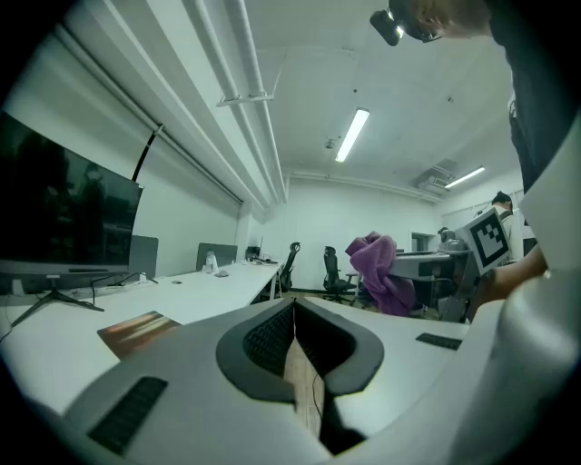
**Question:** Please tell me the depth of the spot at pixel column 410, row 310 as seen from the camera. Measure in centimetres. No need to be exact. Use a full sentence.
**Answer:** The depth at the spot at pixel column 410, row 310 is 15cm.

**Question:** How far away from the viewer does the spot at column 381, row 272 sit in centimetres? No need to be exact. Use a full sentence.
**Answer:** The depth at the spot at column 381, row 272 is 17cm.

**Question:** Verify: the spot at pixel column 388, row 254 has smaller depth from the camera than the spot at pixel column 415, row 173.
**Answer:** yes

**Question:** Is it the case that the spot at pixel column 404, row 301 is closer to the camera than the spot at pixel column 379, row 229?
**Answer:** yes

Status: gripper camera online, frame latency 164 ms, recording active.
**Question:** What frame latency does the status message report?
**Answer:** The reported frame latency is 164 ms.

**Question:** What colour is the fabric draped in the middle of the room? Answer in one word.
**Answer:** Purple

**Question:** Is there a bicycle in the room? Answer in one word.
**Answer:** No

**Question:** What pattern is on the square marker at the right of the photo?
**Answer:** Black and white blocky squares

